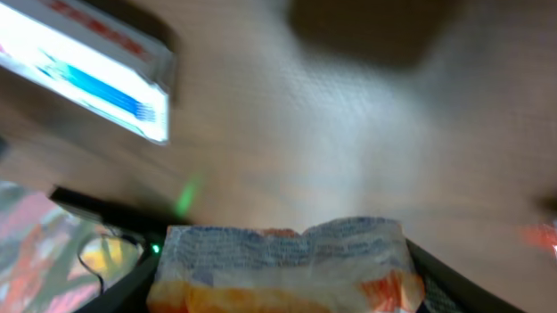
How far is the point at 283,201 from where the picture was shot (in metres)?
0.225

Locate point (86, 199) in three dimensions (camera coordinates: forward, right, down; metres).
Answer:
(0.413, -0.276, 0.062)

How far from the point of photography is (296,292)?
64 millimetres

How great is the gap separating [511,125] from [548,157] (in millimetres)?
24

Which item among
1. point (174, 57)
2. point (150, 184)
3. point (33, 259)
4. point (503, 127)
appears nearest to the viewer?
point (503, 127)

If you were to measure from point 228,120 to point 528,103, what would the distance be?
132mm

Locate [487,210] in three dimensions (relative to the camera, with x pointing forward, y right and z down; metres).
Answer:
(0.155, 0.113, 0.029)

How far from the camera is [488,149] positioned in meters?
0.122

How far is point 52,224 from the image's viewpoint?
84.0 centimetres

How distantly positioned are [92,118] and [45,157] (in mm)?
176

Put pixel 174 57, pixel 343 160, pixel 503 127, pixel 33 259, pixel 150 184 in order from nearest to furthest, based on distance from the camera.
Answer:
pixel 503 127 → pixel 174 57 → pixel 343 160 → pixel 150 184 → pixel 33 259

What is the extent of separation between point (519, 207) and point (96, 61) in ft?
0.686

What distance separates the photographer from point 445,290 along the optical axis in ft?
0.199

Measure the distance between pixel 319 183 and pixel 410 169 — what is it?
5.8cm

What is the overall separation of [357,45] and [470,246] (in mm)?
166

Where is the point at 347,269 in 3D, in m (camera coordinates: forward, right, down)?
(0.068, 0.016, 0.027)

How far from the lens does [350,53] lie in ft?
0.350

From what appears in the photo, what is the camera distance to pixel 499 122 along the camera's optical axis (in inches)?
4.33

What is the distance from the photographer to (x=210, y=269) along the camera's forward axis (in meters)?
0.069

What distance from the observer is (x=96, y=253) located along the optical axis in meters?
1.025

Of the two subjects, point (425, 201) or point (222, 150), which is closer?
point (425, 201)

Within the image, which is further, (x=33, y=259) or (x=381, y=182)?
(x=33, y=259)

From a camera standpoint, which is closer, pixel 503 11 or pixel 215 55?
pixel 503 11
